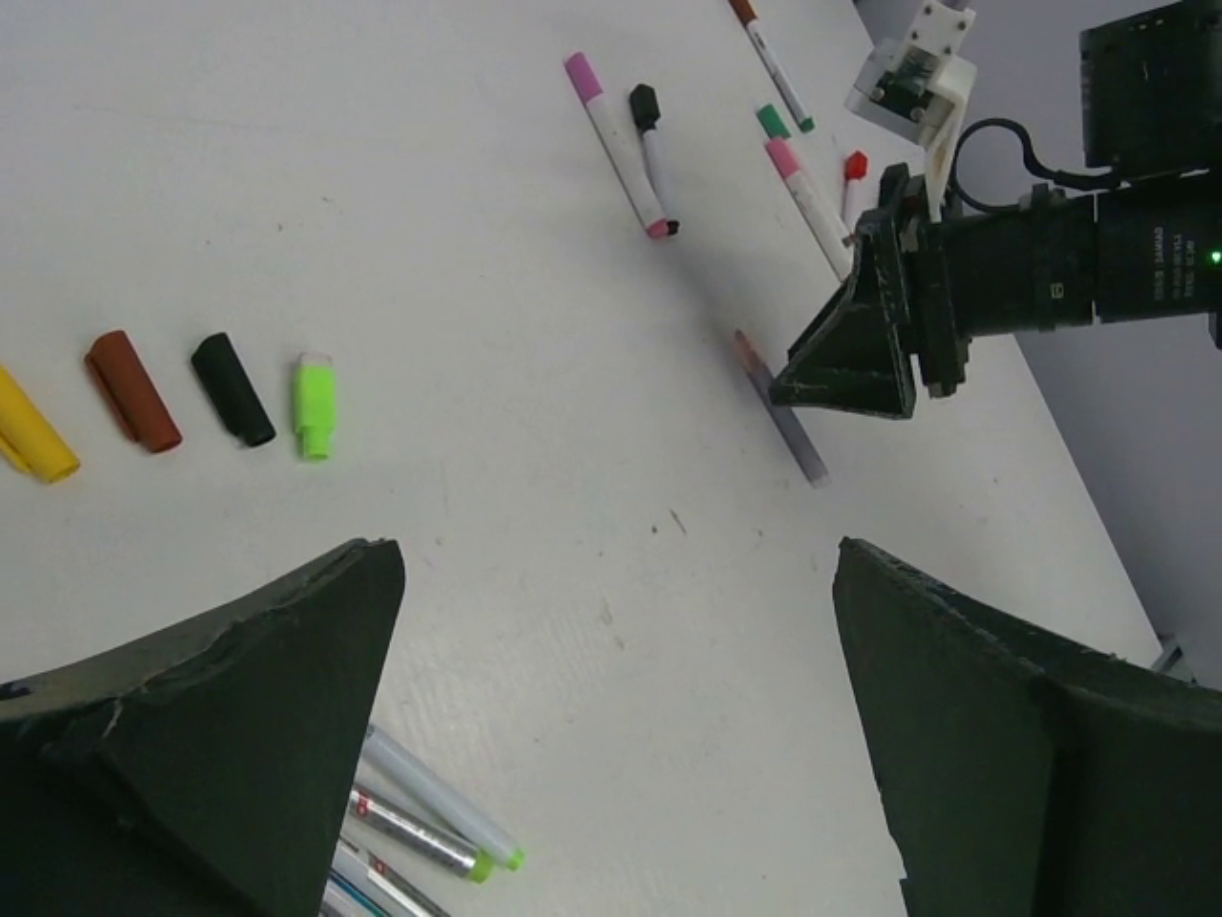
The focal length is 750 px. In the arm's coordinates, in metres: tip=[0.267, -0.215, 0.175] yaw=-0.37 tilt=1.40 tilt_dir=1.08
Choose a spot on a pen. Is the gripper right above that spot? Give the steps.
Pen: at (388, 755)
Spot straight below the gripper: (362, 685)
Offset right in the image ~ 0.011 m
Offset up in the image ~ -0.024 m
Image right, in the arm's axes = (cos(yaw), sin(yaw)) = (cos(-0.37), sin(-0.37)) = (0.932, -0.362)
Image up, in the arm's axes = (-sin(yaw), cos(yaw)) = (0.362, 0.932)
Move = offset right * image right + offset up * image up = 0.011 * (0.932, -0.362) + (-0.024) * (0.362, 0.932) = (0.002, -0.026) m
Goal = tip + move = (0.267, -0.215) + (0.002, -0.026) = (0.269, -0.241) m
Length of the move = sqrt(0.002**2 + (-0.026)**2) = 0.026 m
Lined up (within 0.02 m)? 0.026 >= 0.02, so no
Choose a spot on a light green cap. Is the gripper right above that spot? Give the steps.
Light green cap: at (316, 377)
Spot straight below the gripper: (362, 685)
Offset right in the image ~ -0.041 m
Offset up in the image ~ 0.104 m
Image right, in the arm's axes = (cos(yaw), sin(yaw)) = (cos(-0.37), sin(-0.37)) = (0.932, -0.362)
Image up, in the arm's axes = (-sin(yaw), cos(yaw)) = (0.362, 0.932)
Move = offset right * image right + offset up * image up = -0.041 * (0.932, -0.362) + 0.104 * (0.362, 0.932) = (-0.001, 0.112) m
Goal = tip + move = (0.267, -0.215) + (-0.001, 0.112) = (0.266, -0.103) m
Length of the move = sqrt((-0.001)**2 + 0.112**2) = 0.112 m
Lined up (within 0.02 m)? 0.112 >= 0.02, so no
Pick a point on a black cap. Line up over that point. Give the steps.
Black cap: at (218, 367)
Spot straight below the gripper: (362, 685)
Offset right in the image ~ -0.072 m
Offset up in the image ~ 0.098 m
Image right, in the arm's axes = (cos(yaw), sin(yaw)) = (cos(-0.37), sin(-0.37)) = (0.932, -0.362)
Image up, in the arm's axes = (-sin(yaw), cos(yaw)) = (0.362, 0.932)
Move = offset right * image right + offset up * image up = -0.072 * (0.932, -0.362) + 0.098 * (0.362, 0.932) = (-0.032, 0.117) m
Goal = tip + move = (0.267, -0.215) + (-0.032, 0.117) = (0.235, -0.098) m
Length of the move = sqrt((-0.032)**2 + 0.117**2) = 0.121 m
Lined up before moving (within 0.02 m)? 0.121 >= 0.02, so no
